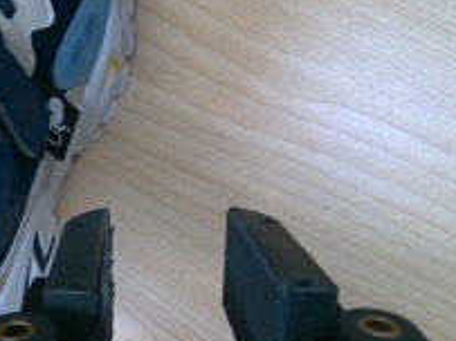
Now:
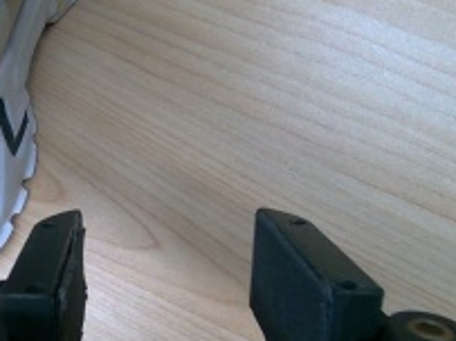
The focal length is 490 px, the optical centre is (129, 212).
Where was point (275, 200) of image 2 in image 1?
hidden
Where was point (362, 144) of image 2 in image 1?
[337, 270]
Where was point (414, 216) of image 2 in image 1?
hidden
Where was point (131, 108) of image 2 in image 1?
[142, 231]
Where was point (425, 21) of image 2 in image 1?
[388, 169]
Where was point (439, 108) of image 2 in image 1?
[400, 242]
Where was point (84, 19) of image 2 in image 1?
[104, 153]
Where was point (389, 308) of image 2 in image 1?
out of view
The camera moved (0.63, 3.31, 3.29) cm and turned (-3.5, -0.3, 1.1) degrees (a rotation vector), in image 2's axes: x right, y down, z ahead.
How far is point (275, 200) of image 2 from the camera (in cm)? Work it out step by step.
Match in image 1: hidden, so can't triangulate
Depth ≈ 17.1 cm
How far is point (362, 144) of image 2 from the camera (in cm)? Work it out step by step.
Match in image 1: (337, 270)
Lens distortion: small
With the camera's turn undone = (337, 270) rotated by (3.5, 0.3, -1.1) degrees = (340, 236)
Shift in y = 236 − 144 = 92 px
Pixels from centre = 236 − 212 = 24 px
Depth = (focal length × move down − pixels from centre × move ahead) ÷ shift = (490 × 3.31 − 24 × 3.29) ÷ 92 = (1621.9 − 78.96) ÷ 92 = 1542.94 ÷ 92 = 16.8 cm
